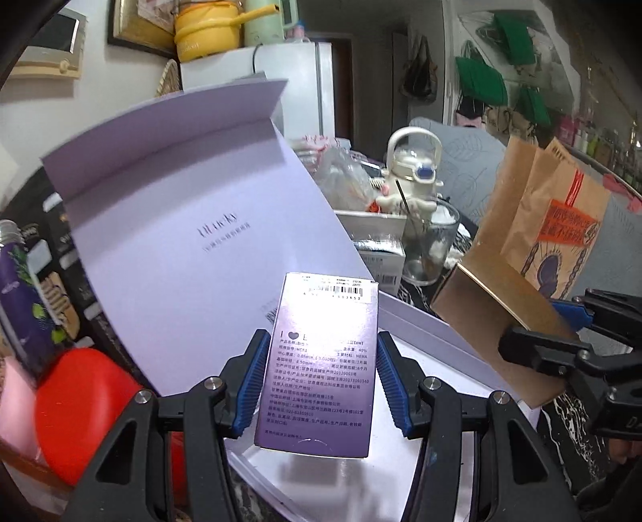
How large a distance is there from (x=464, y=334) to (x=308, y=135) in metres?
0.83

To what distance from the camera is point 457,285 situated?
11.3 centimetres

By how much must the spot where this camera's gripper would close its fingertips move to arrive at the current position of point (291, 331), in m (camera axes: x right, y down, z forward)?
(-0.013, -0.007, -0.018)

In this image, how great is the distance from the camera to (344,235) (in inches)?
9.77

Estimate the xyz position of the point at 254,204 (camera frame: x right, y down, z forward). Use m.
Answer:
(-0.056, -0.057, 0.199)

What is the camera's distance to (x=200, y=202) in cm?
17.4

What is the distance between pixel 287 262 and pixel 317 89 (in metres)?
0.77

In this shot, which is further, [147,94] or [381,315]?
[147,94]

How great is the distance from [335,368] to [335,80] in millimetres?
3903

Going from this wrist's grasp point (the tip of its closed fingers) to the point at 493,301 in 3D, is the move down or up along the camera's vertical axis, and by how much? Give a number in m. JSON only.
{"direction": "up", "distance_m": 0.020}

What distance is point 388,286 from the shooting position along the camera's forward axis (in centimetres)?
32.0

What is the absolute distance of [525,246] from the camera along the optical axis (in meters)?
0.17

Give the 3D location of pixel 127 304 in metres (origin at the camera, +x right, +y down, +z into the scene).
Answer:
(-0.133, 0.023, 0.131)

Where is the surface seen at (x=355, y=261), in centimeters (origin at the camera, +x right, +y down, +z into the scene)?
(3.6, -1.0, 25.1)

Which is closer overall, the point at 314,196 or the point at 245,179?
the point at 245,179

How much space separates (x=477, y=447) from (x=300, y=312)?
3.86 inches

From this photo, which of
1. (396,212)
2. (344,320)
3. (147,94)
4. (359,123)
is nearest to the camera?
(344,320)

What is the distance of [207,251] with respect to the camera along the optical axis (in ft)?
0.56

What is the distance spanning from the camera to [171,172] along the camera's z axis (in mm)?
164

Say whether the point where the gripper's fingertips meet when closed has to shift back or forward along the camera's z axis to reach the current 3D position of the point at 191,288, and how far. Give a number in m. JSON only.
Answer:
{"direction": "forward", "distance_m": 0.029}

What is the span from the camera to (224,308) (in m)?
0.17

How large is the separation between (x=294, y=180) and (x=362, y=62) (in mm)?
3577

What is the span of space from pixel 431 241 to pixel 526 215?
14.1 cm

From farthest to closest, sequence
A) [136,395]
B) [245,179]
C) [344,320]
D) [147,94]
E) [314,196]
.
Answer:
1. [147,94]
2. [314,196]
3. [245,179]
4. [344,320]
5. [136,395]

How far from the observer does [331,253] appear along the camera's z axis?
0.767ft

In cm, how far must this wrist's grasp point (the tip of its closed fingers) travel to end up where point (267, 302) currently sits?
7.3

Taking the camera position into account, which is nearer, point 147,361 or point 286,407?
point 286,407
